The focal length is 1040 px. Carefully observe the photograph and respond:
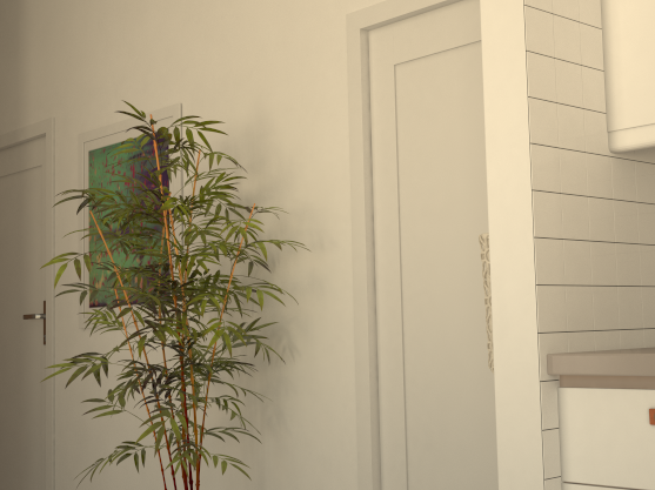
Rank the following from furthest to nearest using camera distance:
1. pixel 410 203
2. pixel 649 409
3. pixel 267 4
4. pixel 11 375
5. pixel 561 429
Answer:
1. pixel 11 375
2. pixel 267 4
3. pixel 410 203
4. pixel 561 429
5. pixel 649 409

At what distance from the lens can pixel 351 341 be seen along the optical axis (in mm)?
3389

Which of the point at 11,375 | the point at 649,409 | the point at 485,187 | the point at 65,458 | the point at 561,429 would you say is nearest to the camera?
the point at 649,409

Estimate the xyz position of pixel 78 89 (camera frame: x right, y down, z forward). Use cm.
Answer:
(-114, -71, 484)

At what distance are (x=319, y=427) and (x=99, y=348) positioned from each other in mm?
1481

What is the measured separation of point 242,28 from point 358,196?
3.06 ft

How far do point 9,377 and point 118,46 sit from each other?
184 centimetres

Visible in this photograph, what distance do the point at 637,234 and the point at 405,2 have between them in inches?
49.4

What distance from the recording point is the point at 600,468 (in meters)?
2.00

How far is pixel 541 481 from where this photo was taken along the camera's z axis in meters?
2.05

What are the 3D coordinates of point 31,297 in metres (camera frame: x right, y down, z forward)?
(-1.44, 0.26, 5.20)

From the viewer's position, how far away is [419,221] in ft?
10.6

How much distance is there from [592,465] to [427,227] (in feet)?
4.24

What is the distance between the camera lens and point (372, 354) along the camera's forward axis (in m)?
3.32

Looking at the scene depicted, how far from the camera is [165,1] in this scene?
431 cm

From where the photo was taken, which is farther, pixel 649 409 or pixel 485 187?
pixel 485 187

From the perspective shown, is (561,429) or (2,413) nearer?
(561,429)

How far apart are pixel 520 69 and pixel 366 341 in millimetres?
1399

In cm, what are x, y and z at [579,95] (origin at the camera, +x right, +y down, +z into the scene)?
(54, -32, 222)

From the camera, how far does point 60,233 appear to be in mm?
4918

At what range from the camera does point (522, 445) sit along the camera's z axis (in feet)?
6.85

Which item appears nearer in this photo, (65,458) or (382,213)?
(382,213)

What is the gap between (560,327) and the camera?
2.11 meters
